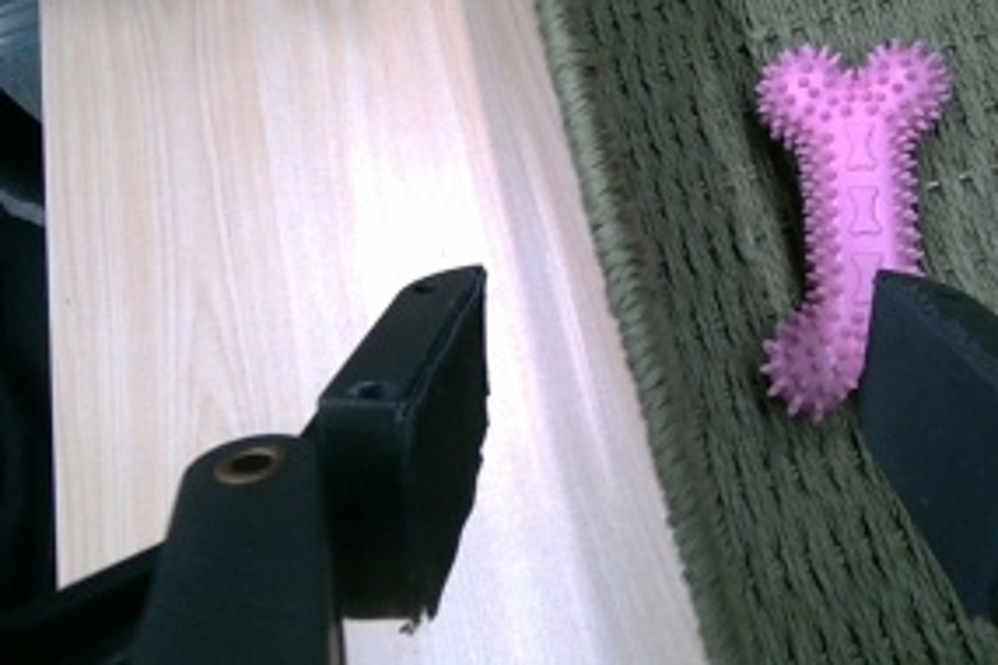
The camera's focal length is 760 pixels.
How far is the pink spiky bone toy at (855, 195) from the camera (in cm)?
23.4
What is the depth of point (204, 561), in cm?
5.6
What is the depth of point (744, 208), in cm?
25.9
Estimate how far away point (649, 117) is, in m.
0.28
